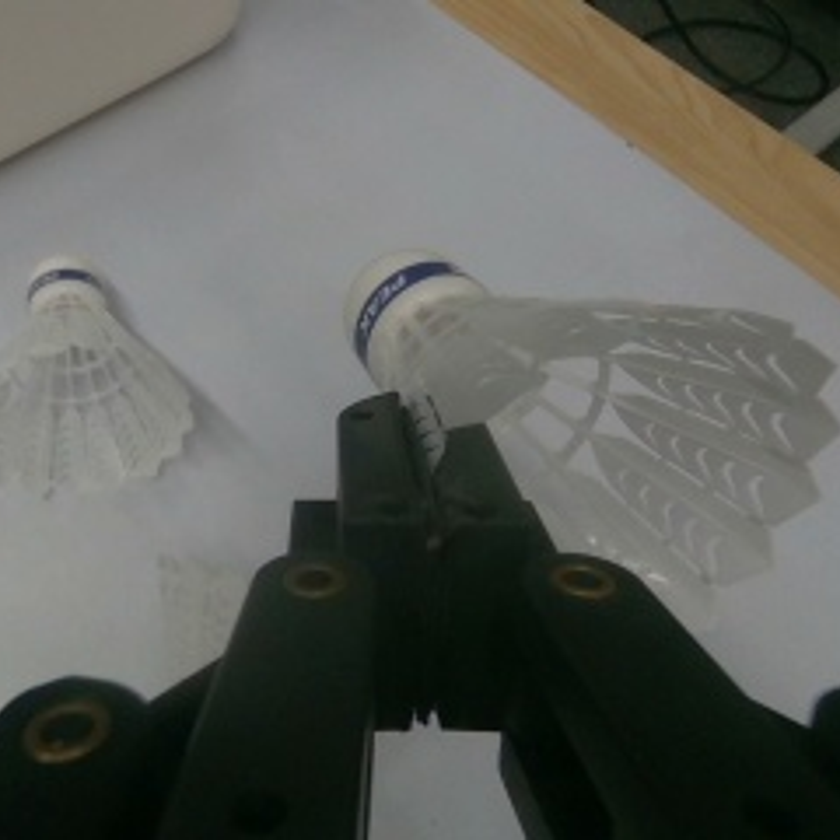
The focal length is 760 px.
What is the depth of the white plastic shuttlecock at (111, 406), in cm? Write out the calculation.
Real size ≈ 6.1 cm
Endpoints: (3, 352), (179, 440)
Size in pixels = √((179 − 3)² + (440 − 352)²) = 197 px
Distance = focal length × real size ÷ size in pixels = 760 × 6.1 ÷ 197 = 23.5 cm
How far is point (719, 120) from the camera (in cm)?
39.0
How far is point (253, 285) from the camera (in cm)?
29.0
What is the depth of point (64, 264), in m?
0.26
